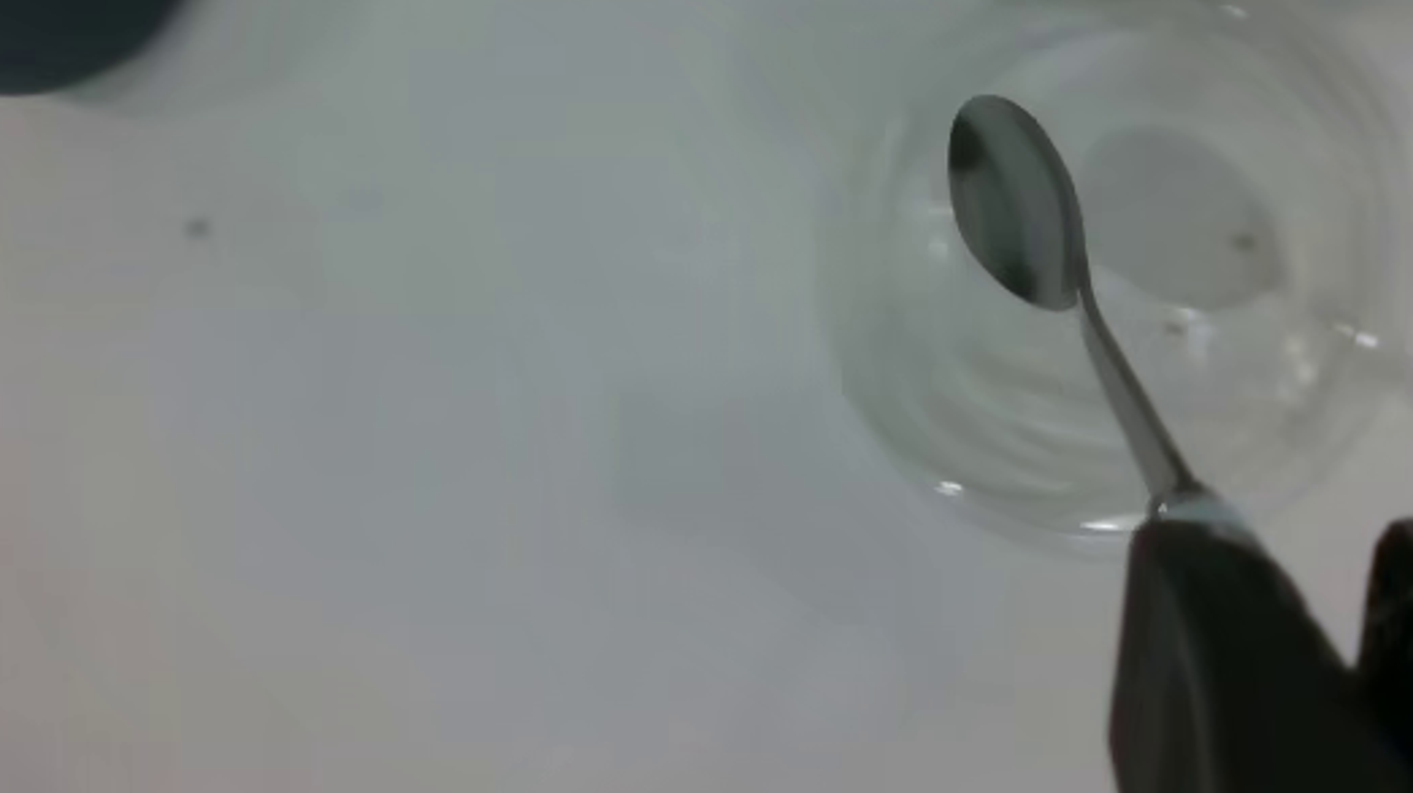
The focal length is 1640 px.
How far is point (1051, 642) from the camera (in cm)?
25.9
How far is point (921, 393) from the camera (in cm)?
27.5
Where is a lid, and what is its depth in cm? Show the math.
Pixel: (1130, 261)
Edge pixels: (823, 284), (1407, 246)
Span in pixels = sqrt((1407 - 823)**2 + (284 - 246)**2) = 585 px
Physical span ~ 9.2 cm
Distance = focal length * physical span / span in pixels = 1640 * 9.2 / 585 = 25.8 cm
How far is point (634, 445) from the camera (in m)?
0.31
